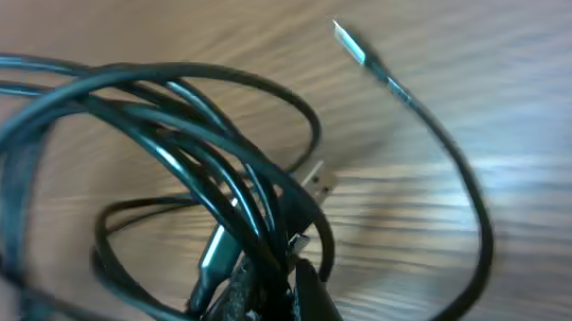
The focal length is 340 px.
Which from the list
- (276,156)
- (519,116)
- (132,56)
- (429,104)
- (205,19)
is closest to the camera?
(519,116)

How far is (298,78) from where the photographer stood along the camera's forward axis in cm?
22.2

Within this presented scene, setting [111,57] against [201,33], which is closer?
[201,33]

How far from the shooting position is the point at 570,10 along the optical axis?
0.490 ft

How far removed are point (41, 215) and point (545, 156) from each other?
453mm

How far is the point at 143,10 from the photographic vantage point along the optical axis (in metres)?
0.329

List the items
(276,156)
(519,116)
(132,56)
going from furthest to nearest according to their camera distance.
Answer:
(132,56) > (276,156) > (519,116)

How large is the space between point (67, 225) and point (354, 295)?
0.307 metres

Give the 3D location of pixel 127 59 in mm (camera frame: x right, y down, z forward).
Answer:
(-155, -99, 332)

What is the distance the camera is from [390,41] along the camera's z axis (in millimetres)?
192

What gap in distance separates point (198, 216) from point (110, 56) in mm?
211

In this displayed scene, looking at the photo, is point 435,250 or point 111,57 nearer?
point 435,250

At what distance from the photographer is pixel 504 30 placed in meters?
0.162

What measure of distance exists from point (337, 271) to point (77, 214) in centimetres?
27.9

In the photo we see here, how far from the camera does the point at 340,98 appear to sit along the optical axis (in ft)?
0.671

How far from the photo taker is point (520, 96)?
0.156 m

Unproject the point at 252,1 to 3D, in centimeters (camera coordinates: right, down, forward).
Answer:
(-2.5, -11.9, 25.3)

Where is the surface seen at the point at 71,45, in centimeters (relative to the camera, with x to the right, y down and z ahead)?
(-25.2, -13.5, 39.8)

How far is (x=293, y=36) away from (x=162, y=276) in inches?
8.02

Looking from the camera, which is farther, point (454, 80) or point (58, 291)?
point (58, 291)

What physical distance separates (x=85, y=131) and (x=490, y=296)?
0.372m

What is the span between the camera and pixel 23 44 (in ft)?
1.561

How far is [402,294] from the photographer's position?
6.84 inches
